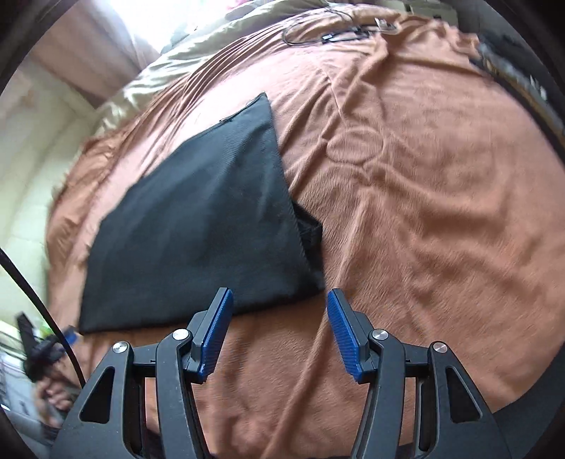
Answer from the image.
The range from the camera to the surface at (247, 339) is 20.3cm.
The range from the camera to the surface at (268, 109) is 31.5cm.
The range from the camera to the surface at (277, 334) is 19.4cm.
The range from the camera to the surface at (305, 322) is 18.8cm.
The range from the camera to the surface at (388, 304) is 16.3cm.
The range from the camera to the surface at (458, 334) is 12.1cm.
